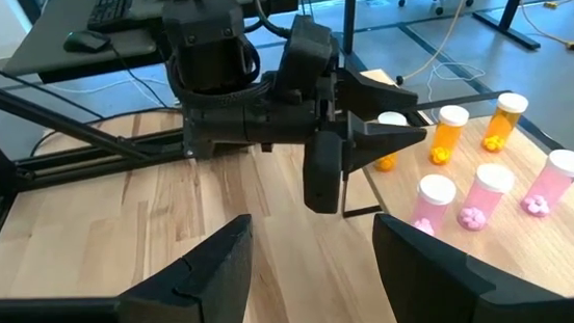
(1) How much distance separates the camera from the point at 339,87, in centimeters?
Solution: Roughly 35.5 cm from the viewpoint.
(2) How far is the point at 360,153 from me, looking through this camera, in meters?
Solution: It's roughly 0.285 m from the lens.
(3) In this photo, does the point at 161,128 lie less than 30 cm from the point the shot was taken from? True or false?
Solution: false
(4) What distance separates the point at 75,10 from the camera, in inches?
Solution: Somewhere near 42.3 in.
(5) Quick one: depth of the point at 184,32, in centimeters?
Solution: It's roughly 25.1 cm from the lens.
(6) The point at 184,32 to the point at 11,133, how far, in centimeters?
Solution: Straight line: 56.5 cm.
